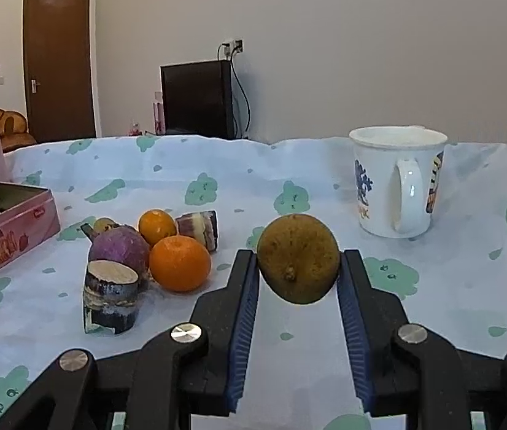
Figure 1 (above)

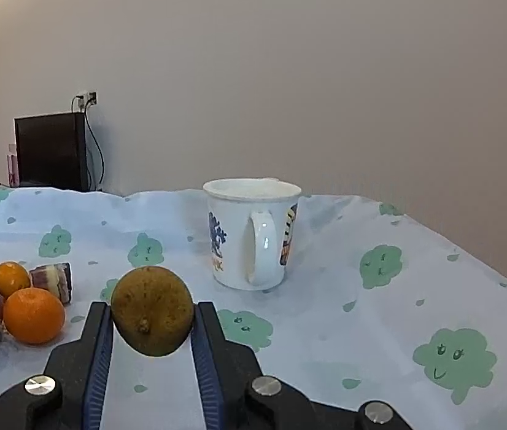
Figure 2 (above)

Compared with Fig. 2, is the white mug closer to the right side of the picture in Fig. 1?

Yes.

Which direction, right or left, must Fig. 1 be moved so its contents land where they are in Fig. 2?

Left.

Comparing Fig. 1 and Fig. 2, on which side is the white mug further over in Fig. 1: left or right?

Right.

